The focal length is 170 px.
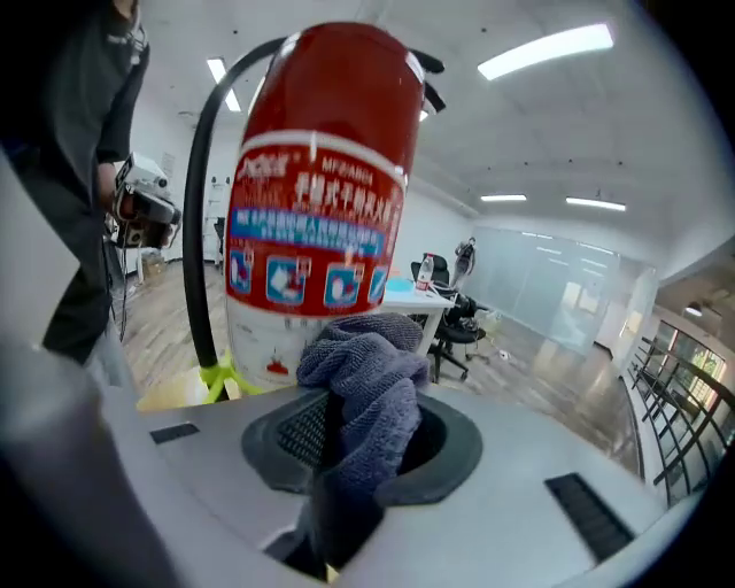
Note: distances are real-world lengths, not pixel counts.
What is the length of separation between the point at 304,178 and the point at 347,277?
0.051 m

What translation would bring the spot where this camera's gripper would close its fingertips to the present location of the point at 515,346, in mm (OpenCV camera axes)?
(2537, 867, 2200)

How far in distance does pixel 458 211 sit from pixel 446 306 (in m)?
5.467

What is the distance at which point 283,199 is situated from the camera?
0.221 feet

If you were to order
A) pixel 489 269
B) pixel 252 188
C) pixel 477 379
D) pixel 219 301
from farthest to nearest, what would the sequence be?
pixel 489 269 > pixel 219 301 > pixel 477 379 > pixel 252 188

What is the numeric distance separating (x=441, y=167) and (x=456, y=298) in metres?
4.598

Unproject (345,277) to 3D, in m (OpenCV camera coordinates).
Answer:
(-0.010, -0.007, 0.088)

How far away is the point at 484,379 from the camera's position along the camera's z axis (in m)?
1.446

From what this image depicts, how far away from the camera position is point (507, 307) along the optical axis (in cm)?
404.2

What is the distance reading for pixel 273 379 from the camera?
0.095 metres

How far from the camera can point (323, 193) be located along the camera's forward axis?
0.230ft

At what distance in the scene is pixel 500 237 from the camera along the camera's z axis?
14.076ft

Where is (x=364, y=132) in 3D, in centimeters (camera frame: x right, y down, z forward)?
(0.0, -7.6, 6.6)

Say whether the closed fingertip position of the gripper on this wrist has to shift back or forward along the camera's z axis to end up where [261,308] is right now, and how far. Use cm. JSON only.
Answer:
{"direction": "back", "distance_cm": 2.5}

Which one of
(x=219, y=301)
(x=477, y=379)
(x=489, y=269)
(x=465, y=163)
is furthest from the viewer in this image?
(x=489, y=269)

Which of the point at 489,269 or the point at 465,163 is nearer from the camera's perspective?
the point at 465,163

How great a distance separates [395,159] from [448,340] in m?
1.427

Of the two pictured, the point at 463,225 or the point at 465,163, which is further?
the point at 463,225

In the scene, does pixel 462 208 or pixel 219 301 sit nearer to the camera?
pixel 219 301

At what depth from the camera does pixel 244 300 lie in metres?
0.082

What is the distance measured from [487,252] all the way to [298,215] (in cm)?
610.1

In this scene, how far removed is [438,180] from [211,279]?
5674 millimetres

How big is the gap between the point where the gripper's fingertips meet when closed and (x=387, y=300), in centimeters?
64.7

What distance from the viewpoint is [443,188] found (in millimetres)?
4143

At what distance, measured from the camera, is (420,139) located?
3.136 m

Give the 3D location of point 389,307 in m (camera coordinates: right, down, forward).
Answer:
(0.110, 0.068, 0.749)

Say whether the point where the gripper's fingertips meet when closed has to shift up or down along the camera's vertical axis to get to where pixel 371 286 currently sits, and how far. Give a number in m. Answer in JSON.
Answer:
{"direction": "up", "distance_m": 0.056}
